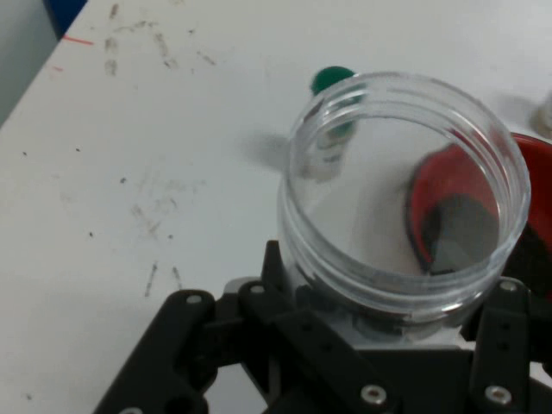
From this vantage point, how far off is the spot at (118, 205) (centimetres)? A rough figure will do. Leave out the unit.
43
As seen in the photo, which lies farther from the camera: the spot at (253, 253) or the spot at (173, 382)?
spot at (253, 253)
Now find how far the spot at (53, 371) is from the spot at (315, 16). [centimetres] A rough figure will do. Leave out the unit.
41
